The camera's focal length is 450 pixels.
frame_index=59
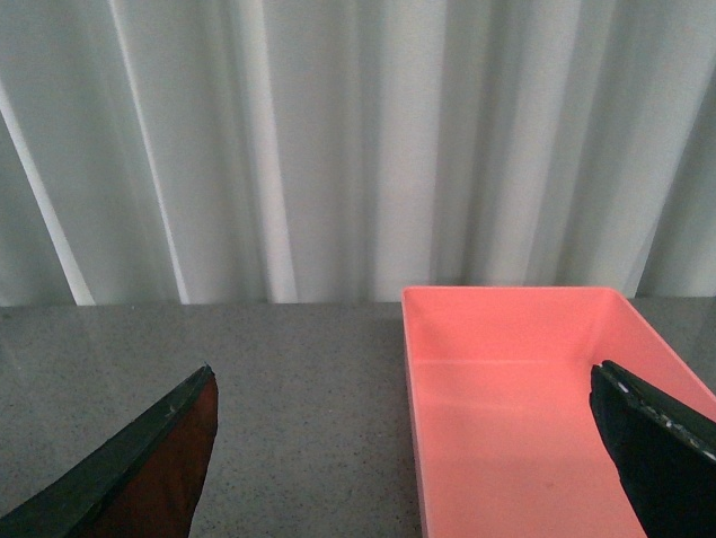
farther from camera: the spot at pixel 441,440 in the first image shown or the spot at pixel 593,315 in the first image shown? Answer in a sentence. The spot at pixel 593,315 in the first image shown is the more distant one.
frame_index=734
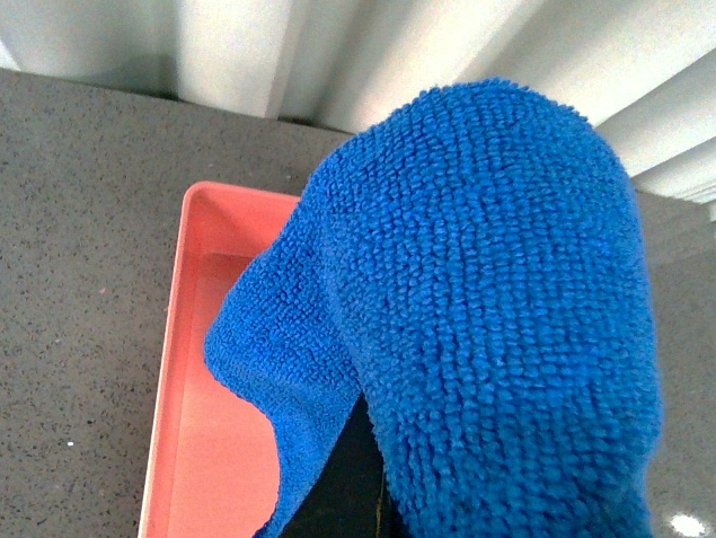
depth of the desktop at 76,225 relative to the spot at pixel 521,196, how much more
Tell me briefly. Roughly 275 millimeters farther from the camera.
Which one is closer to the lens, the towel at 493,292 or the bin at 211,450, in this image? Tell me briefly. The towel.
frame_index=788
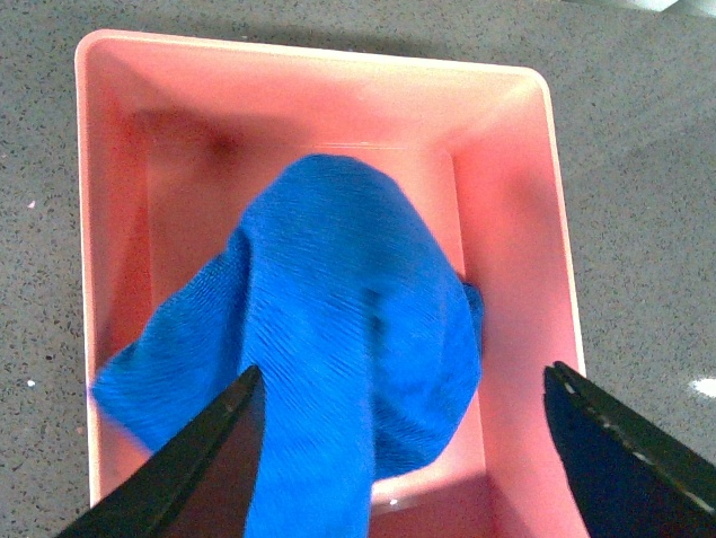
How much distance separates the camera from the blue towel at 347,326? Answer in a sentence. The depth is 190 millimeters.
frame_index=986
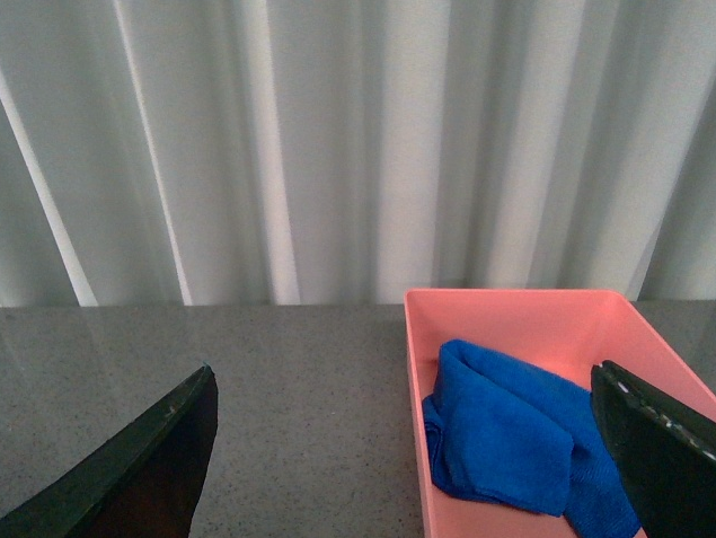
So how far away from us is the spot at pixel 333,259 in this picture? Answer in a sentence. I'd estimate 675 millimeters.
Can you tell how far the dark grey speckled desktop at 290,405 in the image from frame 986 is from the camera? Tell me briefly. 498 millimeters from the camera.
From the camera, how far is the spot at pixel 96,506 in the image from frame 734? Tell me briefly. Somewhere near 292 millimeters.
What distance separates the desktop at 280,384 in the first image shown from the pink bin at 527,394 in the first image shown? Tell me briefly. ~285 millimeters
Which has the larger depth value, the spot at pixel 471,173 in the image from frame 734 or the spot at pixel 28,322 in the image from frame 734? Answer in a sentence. It would be the spot at pixel 28,322 in the image from frame 734.
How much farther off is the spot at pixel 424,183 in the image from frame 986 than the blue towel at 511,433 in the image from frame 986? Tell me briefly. Estimated 213 millimeters.
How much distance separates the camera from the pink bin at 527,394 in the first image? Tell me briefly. 507 millimeters.
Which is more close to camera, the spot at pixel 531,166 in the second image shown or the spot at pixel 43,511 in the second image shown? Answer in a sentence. That would be the spot at pixel 531,166 in the second image shown.
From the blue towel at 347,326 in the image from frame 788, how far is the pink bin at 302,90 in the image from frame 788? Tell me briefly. Somewhere around 142 millimeters.
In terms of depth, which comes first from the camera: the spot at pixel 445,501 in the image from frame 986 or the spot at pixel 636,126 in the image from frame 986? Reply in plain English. Going with the spot at pixel 445,501 in the image from frame 986.
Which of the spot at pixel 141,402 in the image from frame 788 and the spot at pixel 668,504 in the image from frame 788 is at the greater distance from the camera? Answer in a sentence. The spot at pixel 141,402 in the image from frame 788 is more distant.
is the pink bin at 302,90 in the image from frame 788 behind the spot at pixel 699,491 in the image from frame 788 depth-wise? Yep.
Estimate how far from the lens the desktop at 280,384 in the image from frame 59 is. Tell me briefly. Somewhere near 528 millimeters.
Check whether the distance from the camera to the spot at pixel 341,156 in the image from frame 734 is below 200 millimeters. Yep.
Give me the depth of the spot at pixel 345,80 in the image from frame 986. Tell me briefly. Approximately 558 millimeters.
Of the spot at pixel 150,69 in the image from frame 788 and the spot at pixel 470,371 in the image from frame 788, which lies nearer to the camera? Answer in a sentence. The closer one is the spot at pixel 150,69 in the image from frame 788.
